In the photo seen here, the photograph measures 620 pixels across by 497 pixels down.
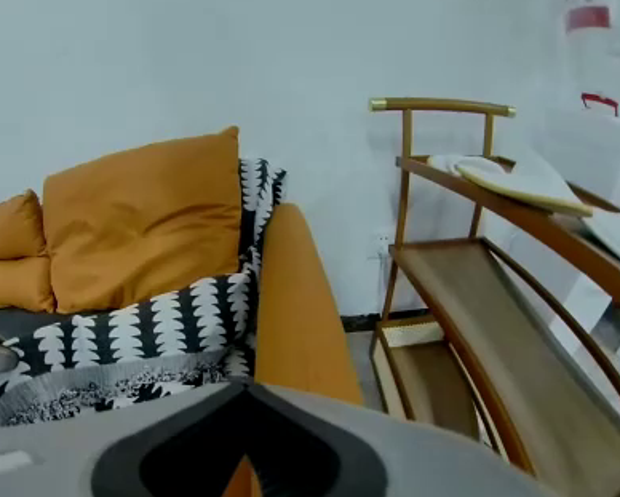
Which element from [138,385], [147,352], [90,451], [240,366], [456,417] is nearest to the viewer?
[90,451]

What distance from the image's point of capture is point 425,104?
477mm

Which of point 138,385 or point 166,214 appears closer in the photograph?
point 138,385

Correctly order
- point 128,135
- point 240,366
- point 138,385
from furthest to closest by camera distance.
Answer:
point 128,135 > point 240,366 > point 138,385

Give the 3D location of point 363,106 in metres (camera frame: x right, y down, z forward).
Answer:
(0.137, -0.335, 0.546)

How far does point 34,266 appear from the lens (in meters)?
0.376

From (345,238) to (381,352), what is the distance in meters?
0.359

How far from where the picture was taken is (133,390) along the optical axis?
25.8cm

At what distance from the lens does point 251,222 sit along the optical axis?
52.7 centimetres

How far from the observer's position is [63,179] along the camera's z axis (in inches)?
14.11

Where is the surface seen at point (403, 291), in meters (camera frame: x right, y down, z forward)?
(0.319, 0.141, 0.816)

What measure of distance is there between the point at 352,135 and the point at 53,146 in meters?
0.803

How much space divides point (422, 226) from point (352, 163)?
0.293m

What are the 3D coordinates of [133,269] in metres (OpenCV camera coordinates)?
(-0.332, 0.037, 0.378)

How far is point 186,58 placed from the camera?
1.368 ft

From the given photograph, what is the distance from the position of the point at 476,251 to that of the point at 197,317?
680mm

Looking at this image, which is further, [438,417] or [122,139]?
[438,417]

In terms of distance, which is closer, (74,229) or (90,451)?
(90,451)

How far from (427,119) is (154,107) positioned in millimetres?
664

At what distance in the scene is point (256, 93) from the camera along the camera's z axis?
19.34 inches

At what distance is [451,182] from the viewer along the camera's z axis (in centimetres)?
35.3

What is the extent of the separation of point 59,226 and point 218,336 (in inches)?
17.71

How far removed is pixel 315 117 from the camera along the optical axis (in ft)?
1.778
